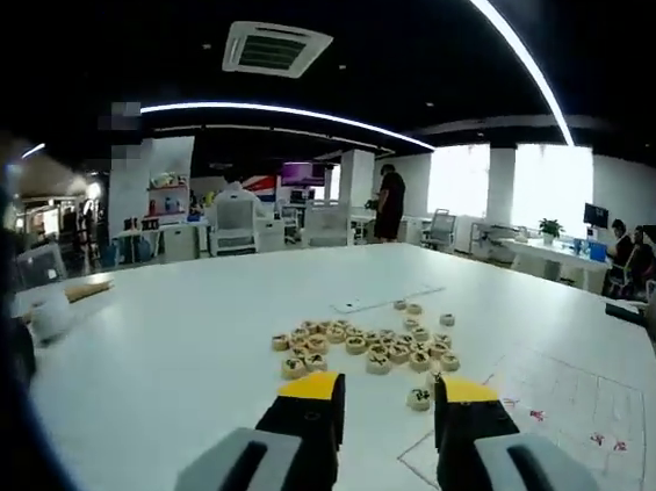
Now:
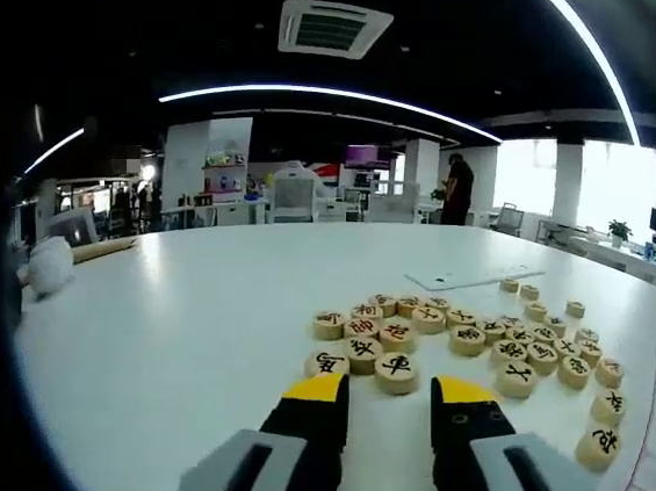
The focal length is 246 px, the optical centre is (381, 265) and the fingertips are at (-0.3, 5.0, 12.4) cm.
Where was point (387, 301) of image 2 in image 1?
[311, 325]
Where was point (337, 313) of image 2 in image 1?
[283, 334]
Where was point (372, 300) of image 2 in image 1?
[302, 325]
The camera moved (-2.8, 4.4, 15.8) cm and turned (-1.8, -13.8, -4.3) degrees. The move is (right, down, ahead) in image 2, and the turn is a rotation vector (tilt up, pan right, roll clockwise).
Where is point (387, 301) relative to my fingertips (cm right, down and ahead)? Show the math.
In image 1: (311, 325)
Lens distortion: too large to triangulate
Depth: about 22.6 cm
Right of the camera = (x - centre x) * depth / focal length = (387 - 381) * 22.6 / 246 = 0.6 cm
Down from the camera = (y - centre y) * depth / focal length = (301 - 265) * 22.6 / 246 = 3.3 cm
From the fingertips = (right, down, depth) - fingertips = (0.6, 3.3, 22.6) - (-0.3, 5.0, 12.4) = (0.9, -1.7, 10.2) cm
Between the fingers? no
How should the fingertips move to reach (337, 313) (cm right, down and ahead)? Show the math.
In image 1: (283, 334)
Lens distortion: small
With the camera's turn undone = (283, 334) rotated by (1.8, 13.8, 4.3) degrees = (343, 317)
Parallax in x = 343 - 337 = 6 px, too small to triangulate
Depth: about 19.4 cm
Right of the camera: about -3.6 cm
Down from the camera: about 3.9 cm
From the fingertips = (right, down, depth) - fingertips = (-3.6, 3.9, 19.4) - (-0.3, 5.0, 12.4) = (-3.3, -1.1, 7.0) cm
Between the fingers? no
